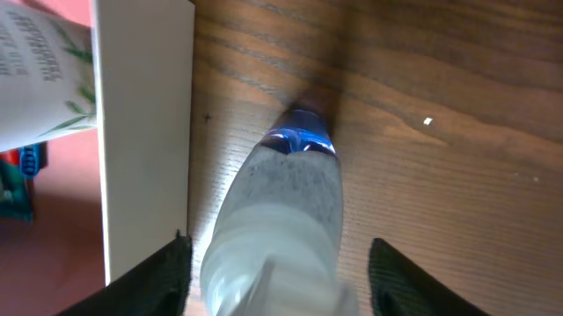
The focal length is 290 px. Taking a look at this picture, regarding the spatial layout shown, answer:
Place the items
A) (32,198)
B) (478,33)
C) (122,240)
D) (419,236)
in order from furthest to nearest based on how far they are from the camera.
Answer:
(32,198) → (419,236) → (478,33) → (122,240)

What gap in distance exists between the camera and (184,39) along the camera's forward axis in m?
0.173

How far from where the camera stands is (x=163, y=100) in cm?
15.7

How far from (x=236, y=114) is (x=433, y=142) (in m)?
0.133

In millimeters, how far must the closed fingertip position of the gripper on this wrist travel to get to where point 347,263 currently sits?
141

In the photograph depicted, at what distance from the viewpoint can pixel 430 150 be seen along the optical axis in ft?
0.622

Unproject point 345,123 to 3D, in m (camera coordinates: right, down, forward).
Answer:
(0.044, -0.022, 0.191)

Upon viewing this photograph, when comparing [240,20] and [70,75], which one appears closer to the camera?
[70,75]

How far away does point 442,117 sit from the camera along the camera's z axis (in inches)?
7.22

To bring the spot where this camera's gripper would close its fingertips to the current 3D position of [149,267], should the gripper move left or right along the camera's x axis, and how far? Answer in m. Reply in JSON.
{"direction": "left", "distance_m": 0.032}

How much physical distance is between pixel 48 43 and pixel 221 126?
0.103 meters

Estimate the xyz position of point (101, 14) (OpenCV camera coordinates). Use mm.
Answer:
(-64, -52, 102)

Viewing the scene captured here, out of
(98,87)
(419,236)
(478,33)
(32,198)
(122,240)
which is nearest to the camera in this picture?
(98,87)

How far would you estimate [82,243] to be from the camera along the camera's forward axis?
0.766 ft

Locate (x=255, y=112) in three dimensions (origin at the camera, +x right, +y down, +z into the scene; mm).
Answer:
(-16, -30, 195)

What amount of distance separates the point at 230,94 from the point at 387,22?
109mm

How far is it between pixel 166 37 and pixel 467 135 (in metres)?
0.193

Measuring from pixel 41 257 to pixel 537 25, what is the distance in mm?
383

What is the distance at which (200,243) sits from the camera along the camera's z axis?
0.225 meters

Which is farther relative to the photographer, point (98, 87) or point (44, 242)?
point (44, 242)

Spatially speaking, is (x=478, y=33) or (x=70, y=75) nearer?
(x=70, y=75)

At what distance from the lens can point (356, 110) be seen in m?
0.188

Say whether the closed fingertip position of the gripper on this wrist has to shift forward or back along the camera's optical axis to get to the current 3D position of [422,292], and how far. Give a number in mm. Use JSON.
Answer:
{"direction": "back", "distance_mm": 34}

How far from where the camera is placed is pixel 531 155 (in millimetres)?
184

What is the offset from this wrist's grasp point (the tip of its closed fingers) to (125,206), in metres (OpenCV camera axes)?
(-0.070, -0.012, 0.036)

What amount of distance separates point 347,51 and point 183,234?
0.174m

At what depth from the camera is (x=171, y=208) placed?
18.6 cm
